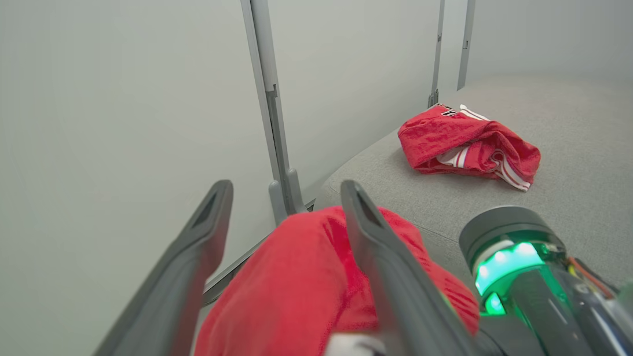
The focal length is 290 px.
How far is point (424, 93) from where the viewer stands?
4.835ft

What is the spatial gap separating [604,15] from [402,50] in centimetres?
65.2

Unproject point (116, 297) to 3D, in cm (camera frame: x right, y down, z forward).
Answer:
(-40.1, 24.2, 53.9)

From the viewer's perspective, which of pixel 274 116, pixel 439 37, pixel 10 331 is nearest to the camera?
pixel 10 331

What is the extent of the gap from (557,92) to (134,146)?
1.124 m

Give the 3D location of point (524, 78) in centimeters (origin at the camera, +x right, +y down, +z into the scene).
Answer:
(73.9, -35.5, 103.1)

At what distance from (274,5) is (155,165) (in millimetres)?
457

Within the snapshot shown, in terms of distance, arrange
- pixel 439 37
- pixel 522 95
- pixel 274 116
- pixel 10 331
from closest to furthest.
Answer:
1. pixel 10 331
2. pixel 274 116
3. pixel 522 95
4. pixel 439 37

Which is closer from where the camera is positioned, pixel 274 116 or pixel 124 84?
pixel 124 84

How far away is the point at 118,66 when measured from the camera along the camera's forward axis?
1.447 feet

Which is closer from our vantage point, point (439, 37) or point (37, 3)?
point (37, 3)

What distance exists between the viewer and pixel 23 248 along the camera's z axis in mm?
402

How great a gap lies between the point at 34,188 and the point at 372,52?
1.009 metres

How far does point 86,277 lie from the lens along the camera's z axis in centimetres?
48.6

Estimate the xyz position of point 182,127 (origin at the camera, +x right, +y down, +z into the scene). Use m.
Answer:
(-0.273, -0.103, 0.557)

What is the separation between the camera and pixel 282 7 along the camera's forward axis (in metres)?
0.667

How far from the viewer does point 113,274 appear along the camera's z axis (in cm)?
52.3

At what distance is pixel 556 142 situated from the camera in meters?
0.578

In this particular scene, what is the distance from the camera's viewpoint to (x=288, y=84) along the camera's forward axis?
752mm

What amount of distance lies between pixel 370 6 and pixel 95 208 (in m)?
0.971

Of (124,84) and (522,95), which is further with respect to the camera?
(522,95)

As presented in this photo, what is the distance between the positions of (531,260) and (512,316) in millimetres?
26

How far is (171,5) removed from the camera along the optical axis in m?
0.480
